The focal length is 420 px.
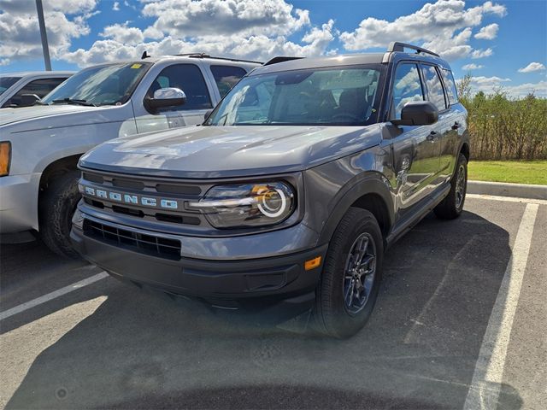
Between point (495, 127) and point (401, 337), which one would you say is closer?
point (401, 337)

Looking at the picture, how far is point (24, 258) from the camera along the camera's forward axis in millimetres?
4492

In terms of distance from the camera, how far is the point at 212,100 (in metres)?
5.34

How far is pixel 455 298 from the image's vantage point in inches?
128

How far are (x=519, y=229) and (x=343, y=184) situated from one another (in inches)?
140

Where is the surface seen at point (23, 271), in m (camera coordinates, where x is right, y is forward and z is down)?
(-2.47, 4.13, 0.65)

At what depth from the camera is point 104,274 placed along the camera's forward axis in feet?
12.9

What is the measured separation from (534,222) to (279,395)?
14.5 feet

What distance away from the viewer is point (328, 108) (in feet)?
10.5

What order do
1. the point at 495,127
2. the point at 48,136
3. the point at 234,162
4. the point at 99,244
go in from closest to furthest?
the point at 234,162 < the point at 99,244 < the point at 48,136 < the point at 495,127

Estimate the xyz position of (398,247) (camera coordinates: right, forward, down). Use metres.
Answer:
(1.32, 4.42, 0.45)

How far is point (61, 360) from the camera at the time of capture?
8.63 feet

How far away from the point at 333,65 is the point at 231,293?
2271mm

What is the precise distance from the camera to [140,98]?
14.9 ft

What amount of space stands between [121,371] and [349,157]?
6.16ft

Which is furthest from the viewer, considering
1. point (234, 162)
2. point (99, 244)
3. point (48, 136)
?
point (48, 136)

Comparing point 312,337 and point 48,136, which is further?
point 48,136

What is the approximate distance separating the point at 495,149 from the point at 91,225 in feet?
35.7

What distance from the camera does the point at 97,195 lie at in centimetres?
268

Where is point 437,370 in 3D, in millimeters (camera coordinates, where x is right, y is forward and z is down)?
(950, 2424, 960)

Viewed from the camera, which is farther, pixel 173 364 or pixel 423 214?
pixel 423 214

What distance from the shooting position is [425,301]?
3.24 meters

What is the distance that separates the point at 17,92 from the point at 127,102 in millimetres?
3463
